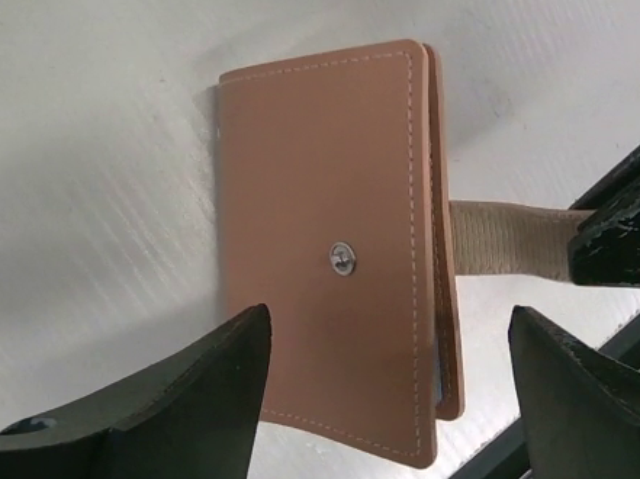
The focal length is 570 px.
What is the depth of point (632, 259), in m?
0.122
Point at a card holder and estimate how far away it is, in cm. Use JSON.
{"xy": [344, 235], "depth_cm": 14.5}
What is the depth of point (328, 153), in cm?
14.5
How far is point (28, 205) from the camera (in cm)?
15.8
